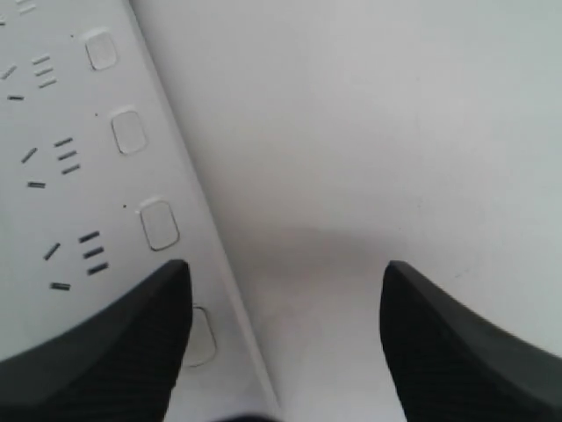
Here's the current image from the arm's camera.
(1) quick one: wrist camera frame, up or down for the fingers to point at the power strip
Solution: up
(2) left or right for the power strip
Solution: left
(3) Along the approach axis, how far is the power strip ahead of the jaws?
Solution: 54 millimetres
